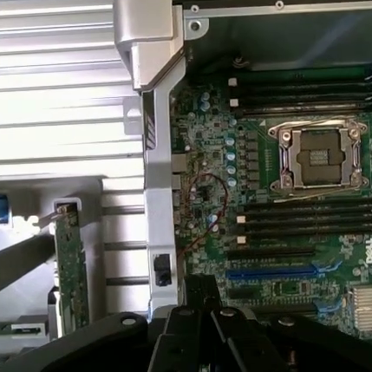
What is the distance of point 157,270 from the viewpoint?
20.7 centimetres

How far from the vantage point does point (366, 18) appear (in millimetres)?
227

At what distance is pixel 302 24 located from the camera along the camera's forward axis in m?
0.231

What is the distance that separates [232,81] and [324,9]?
5.36 inches

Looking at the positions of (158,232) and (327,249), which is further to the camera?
(327,249)

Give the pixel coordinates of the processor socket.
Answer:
[319, 155]

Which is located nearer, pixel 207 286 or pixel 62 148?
pixel 207 286

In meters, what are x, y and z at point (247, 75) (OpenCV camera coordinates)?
(0.063, -0.112, 0.351)

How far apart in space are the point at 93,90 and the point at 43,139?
0.254 ft

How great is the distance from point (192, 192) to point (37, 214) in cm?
16.9

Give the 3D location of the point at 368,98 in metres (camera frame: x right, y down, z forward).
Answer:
(0.184, -0.088, 0.350)

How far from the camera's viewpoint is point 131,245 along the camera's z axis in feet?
1.230

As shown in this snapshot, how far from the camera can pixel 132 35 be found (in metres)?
0.204

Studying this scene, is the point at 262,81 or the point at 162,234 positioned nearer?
the point at 162,234

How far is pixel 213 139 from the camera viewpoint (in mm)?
355

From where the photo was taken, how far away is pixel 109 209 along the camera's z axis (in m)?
0.374

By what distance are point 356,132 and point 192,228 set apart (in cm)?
19.2

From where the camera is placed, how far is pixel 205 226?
35.7 centimetres
